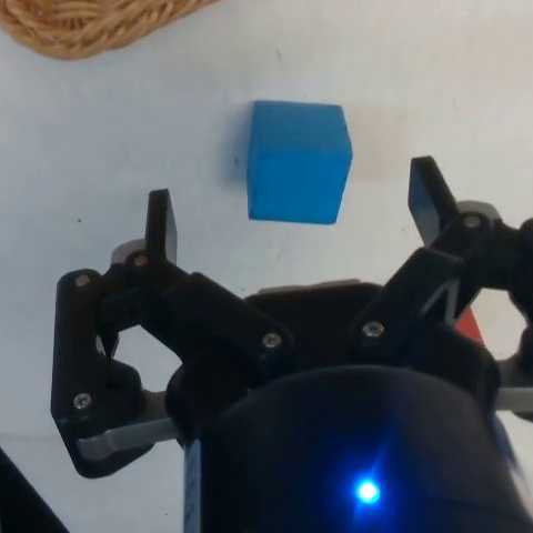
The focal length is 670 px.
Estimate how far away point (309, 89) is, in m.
0.377
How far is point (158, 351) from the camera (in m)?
0.540
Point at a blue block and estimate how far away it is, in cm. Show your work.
Position in the image: (301, 160)
Endpoints: (295, 221), (303, 104)
Apparent size = √((303 − 295)² + (221 − 104)²) = 117 px
Real size ≈ 6.6 cm
Distance = focal length × real size ÷ apparent size = 670 × 6.6 ÷ 117 = 37.8 cm
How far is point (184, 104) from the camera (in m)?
0.386
